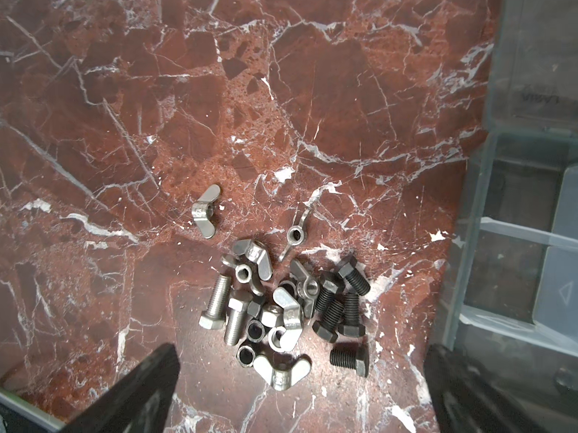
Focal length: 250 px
Query: With the camera turned upside down around its lens axis, which side of the lid would the black screw at (353,359) be on, left or right?
Result: right
Query: One person says the lid is left of the black screw at (353,359) in the camera view; another says right. Which word did the correct person use: left or right?
Result: right
Query: If this image were a map with north pointing down, which of the black screw at (353,359) or the lid would lie further north?
Result: the black screw
